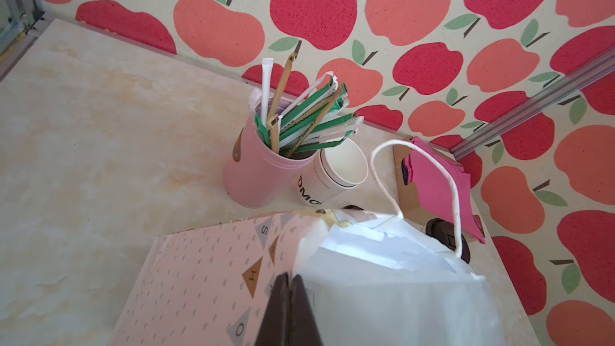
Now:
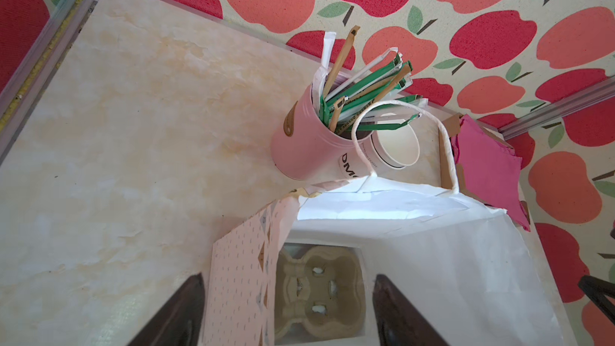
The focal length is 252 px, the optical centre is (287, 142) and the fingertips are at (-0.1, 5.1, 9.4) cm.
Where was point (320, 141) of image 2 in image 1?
[269, 165]
